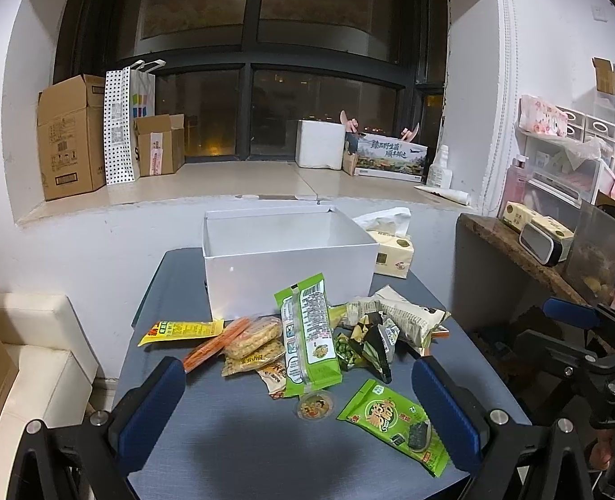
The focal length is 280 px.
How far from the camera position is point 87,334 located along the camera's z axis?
2.222 feet

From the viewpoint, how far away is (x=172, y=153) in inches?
32.05

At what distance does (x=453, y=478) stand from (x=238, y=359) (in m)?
0.306

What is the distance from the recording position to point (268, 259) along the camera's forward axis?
39.8cm

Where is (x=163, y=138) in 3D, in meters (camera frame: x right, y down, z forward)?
(-0.471, -0.383, 0.778)

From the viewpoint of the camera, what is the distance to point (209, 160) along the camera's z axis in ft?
3.478

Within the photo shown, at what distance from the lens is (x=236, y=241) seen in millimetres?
584

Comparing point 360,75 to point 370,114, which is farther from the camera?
point 370,114

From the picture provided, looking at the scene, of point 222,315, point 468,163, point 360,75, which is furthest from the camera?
point 360,75

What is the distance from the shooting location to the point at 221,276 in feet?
1.268

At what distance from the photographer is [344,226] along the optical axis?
57.7 centimetres

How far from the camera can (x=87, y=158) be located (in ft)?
2.017

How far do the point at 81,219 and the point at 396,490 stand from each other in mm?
830

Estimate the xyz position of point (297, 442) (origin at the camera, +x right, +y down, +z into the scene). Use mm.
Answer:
(-10, 212, 253)

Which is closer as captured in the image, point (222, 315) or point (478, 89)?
point (222, 315)

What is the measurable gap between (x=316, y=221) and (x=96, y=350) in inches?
34.28

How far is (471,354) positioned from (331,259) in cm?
29.9

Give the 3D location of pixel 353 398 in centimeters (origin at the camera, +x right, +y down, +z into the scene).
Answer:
(5.9, 18.5, 30.7)

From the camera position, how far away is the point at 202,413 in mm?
269

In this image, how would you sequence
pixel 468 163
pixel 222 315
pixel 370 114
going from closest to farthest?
pixel 222 315 < pixel 468 163 < pixel 370 114

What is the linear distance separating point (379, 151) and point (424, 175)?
0.232m

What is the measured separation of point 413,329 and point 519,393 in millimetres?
1164

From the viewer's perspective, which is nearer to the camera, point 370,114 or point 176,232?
point 176,232
